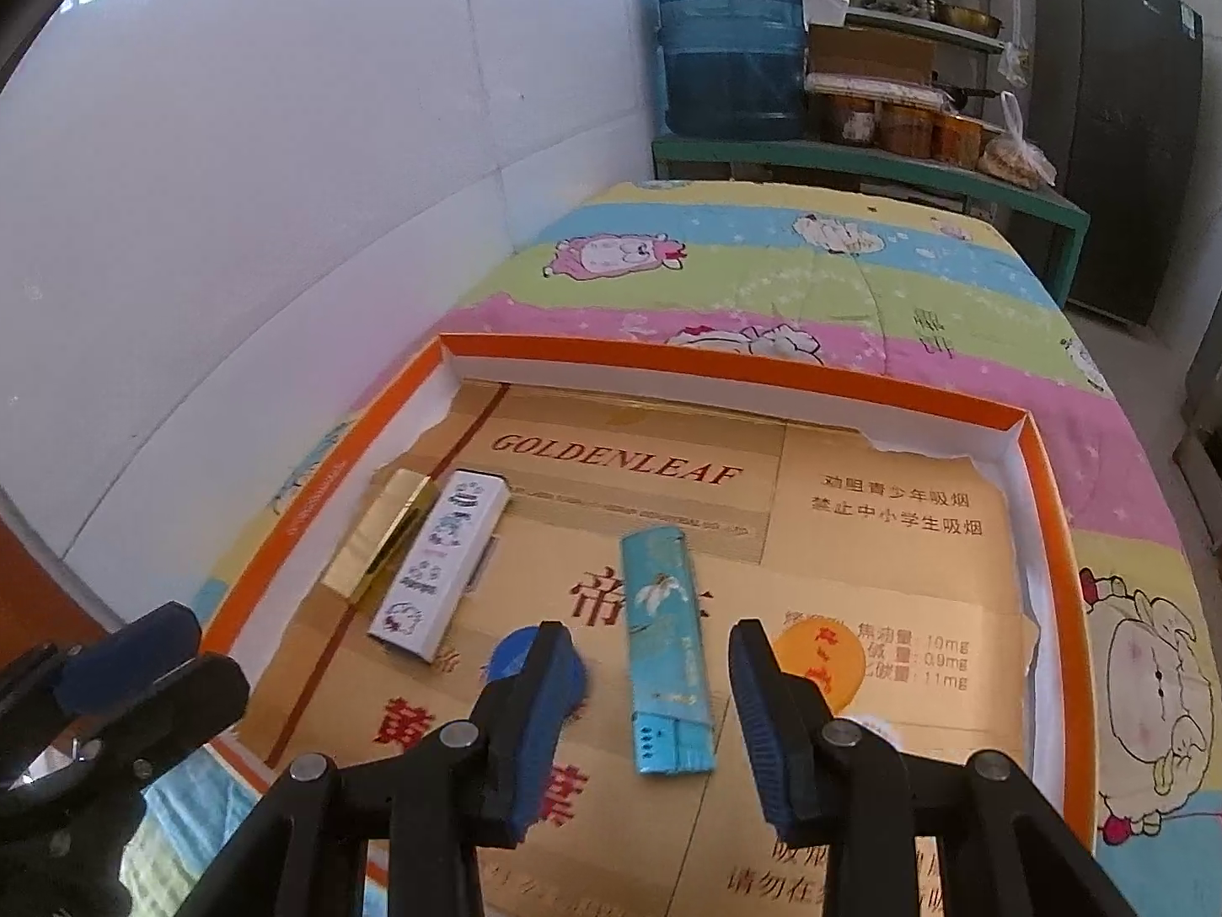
**Within the frame, could more equal-width items be lined up side by side to the left of the shallow orange-rimmed tray at (1049, 502) than to its right?**
yes

**If only the right half of the picture were kept, would the orange cap at (817, 662) be cropped out?**
no

